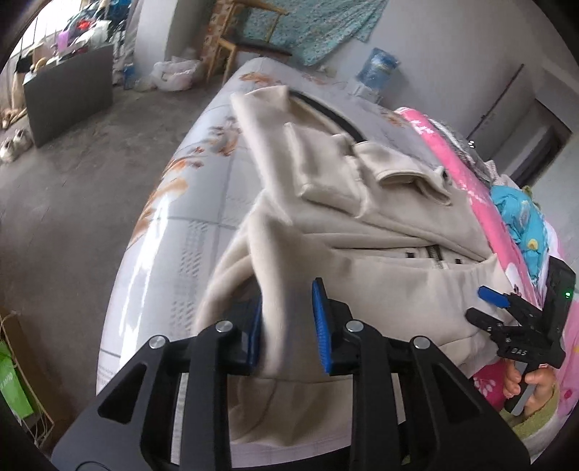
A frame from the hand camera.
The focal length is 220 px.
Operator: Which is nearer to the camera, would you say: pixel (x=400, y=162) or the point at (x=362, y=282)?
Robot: The point at (x=362, y=282) is closest.
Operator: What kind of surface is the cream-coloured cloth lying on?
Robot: It is lying on a pale surface with brownish-orange patterns.
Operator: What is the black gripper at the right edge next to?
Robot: It is next to the right end of the cream-coloured cloth.
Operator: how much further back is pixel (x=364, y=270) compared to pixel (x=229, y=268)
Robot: That's about 4.7 centimeters.
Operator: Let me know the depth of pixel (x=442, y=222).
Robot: Around 26.3 centimeters.
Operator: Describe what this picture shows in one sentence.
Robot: A cream-coloured piece of clothing or cloth is spread out in a room while a black gripper reaches in from the bottom and a hand holds another black gripper at the right.
